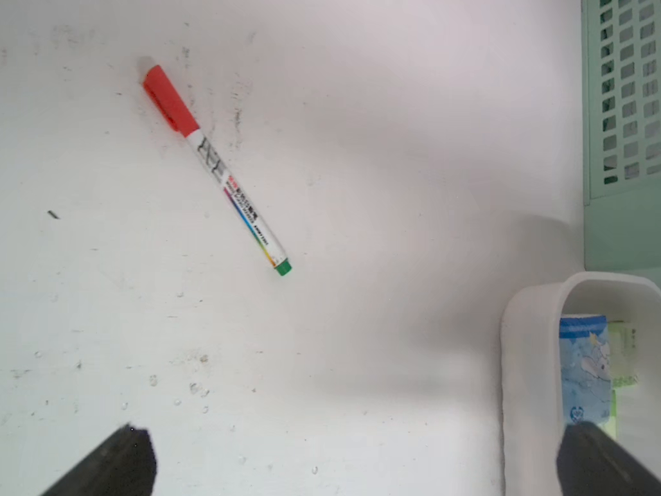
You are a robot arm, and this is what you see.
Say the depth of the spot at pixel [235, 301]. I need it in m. 0.277 meters, roughly.
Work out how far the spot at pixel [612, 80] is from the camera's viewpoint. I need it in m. Approximately 0.427 meters.
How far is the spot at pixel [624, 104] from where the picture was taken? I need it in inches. The camera is 16.1 inches from the spot at pixel [624, 104].
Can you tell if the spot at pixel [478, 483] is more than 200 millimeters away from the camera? Yep
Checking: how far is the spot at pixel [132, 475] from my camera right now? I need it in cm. Estimated at 9.6 centimeters.
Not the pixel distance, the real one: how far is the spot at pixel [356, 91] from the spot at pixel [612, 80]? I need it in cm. Best guess: 30.2 centimeters.
